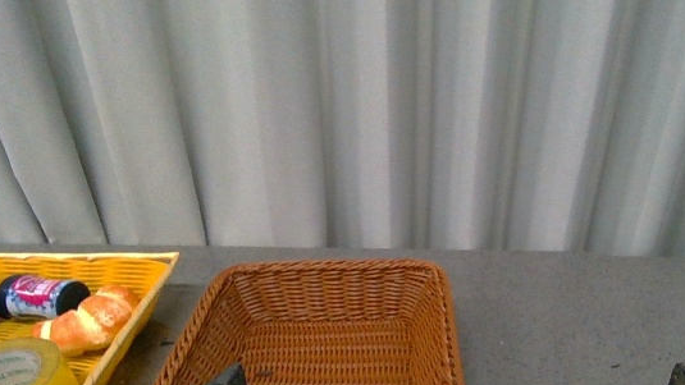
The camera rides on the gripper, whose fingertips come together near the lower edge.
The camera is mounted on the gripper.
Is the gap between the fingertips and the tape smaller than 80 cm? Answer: yes
